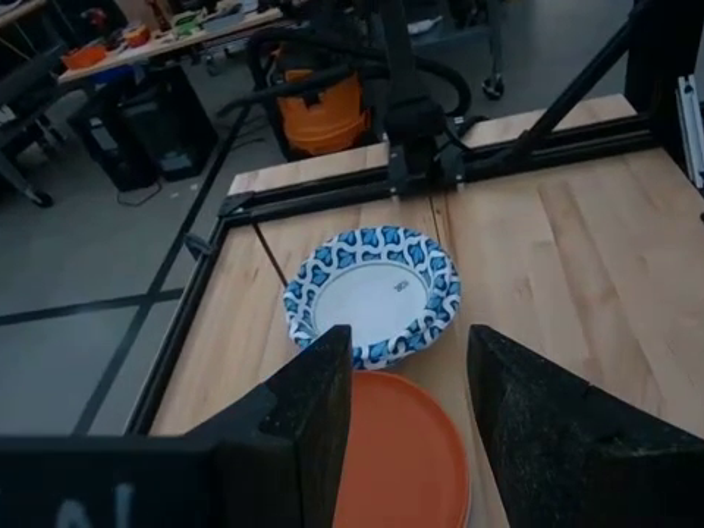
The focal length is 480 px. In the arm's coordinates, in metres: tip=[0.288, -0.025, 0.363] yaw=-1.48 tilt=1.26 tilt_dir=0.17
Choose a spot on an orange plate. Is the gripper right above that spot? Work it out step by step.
Orange plate: at (398, 449)
Going straight down, the gripper lands: below the picture
Offset right in the picture ≈ -0.060 m
Offset up in the picture ≈ 0.148 m
Picture right, in the arm's axes = (cos(yaw), sin(yaw)) = (cos(-1.48), sin(-1.48)) = (0.091, -0.996)
Picture up, in the arm's axes = (-sin(yaw), cos(yaw)) = (0.996, 0.091)
Move = offset right × picture right + offset up × picture up = -0.060 × (0.091, -0.996) + 0.148 × (0.996, 0.091) = (0.142, 0.073) m
Target = tip + move = (0.288, -0.025) + (0.142, 0.073) = (0.430, 0.048) m
Length of the move = √(0.142² + 0.073²) = 0.160 m
Lined up (within 0.02 m)? 0.160 ≥ 0.02, so no
